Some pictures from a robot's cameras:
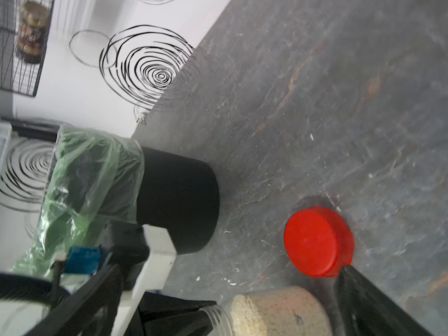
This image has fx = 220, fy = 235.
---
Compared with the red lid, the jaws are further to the left in the image.
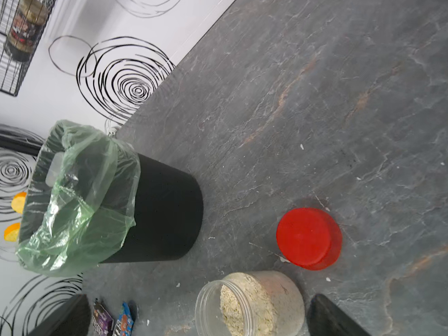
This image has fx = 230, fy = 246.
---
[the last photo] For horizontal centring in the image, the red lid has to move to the left.
